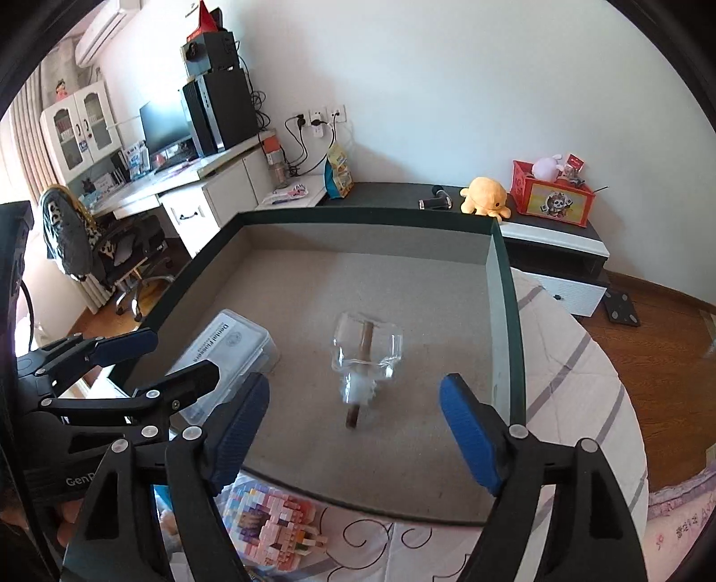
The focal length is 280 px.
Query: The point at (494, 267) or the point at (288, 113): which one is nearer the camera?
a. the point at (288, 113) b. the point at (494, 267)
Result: b
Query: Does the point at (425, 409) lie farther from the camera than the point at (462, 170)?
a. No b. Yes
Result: a
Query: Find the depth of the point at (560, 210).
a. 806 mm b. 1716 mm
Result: a
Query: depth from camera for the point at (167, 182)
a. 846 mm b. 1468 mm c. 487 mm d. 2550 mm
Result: a
